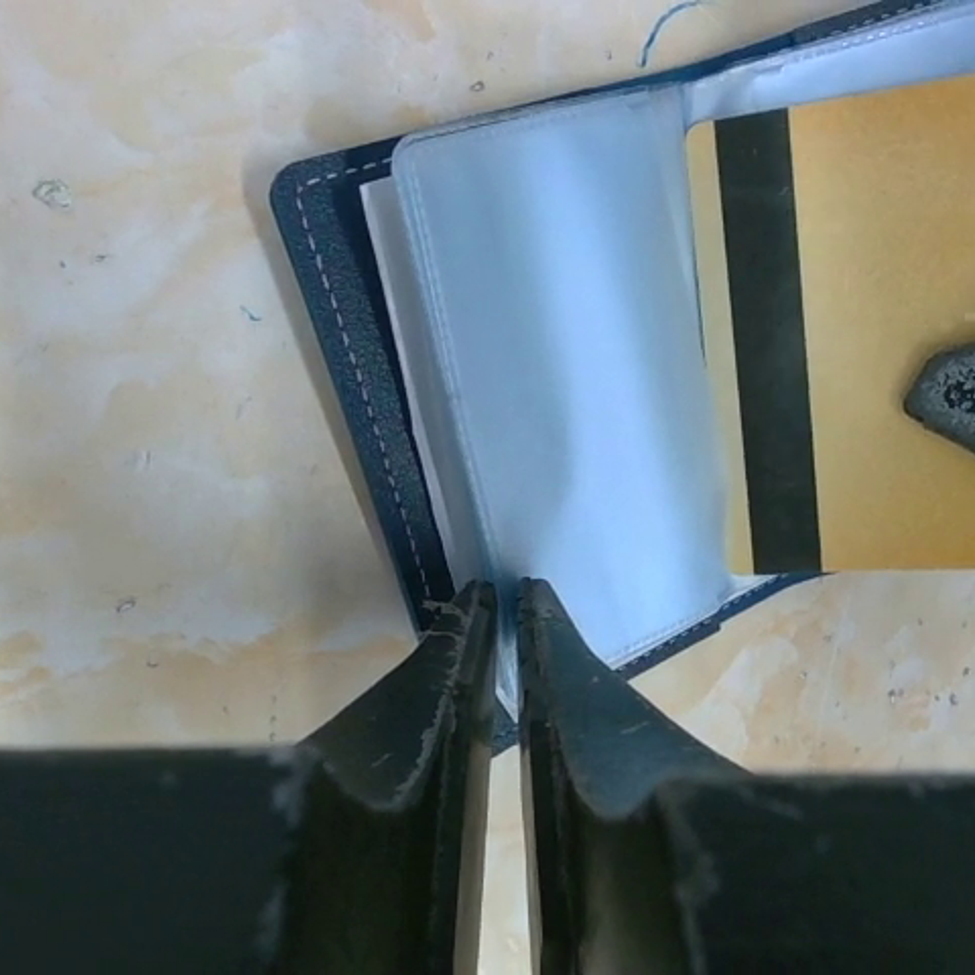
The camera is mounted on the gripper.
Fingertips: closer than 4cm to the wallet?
No
